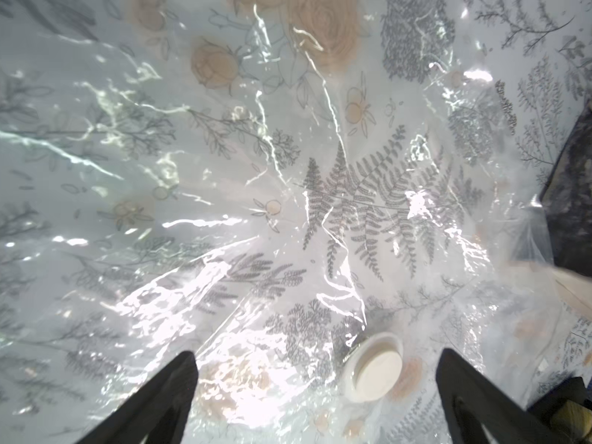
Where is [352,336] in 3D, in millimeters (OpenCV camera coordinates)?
(42, 80, 183)

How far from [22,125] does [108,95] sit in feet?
0.099

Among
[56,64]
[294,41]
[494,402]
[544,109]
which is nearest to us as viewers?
[494,402]

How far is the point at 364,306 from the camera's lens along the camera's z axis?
0.181m

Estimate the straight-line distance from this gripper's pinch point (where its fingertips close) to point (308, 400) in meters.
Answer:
0.113

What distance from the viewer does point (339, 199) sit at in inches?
6.02

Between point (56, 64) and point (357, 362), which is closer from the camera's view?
point (56, 64)

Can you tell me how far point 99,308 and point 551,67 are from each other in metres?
0.354

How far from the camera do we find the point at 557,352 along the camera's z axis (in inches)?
13.24

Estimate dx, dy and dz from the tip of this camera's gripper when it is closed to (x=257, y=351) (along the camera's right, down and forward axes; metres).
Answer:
(-0.030, 0.025, 0.062)

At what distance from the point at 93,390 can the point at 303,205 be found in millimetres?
136

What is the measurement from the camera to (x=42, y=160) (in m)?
0.103

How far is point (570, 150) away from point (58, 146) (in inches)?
15.11

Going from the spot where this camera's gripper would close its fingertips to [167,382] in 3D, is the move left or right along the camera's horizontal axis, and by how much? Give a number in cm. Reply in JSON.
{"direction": "left", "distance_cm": 4.6}

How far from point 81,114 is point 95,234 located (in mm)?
46

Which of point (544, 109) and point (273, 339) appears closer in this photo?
point (273, 339)

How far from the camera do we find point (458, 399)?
7.8 cm

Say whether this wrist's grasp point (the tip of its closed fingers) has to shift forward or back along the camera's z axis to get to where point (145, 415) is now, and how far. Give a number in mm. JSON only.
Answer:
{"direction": "back", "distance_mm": 24}

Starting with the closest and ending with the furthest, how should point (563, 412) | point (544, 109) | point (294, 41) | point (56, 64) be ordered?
point (56, 64) → point (294, 41) → point (544, 109) → point (563, 412)

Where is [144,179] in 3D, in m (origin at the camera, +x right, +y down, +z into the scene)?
(-0.067, -0.018, 0.116)

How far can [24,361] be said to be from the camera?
0.117 metres

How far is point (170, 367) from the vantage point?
0.085m

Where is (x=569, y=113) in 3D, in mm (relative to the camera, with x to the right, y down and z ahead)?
(262, -97, 220)

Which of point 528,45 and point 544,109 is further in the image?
point 544,109

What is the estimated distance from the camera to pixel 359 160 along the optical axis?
151 millimetres

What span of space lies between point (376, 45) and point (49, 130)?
15.7 cm

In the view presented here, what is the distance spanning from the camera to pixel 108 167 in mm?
110
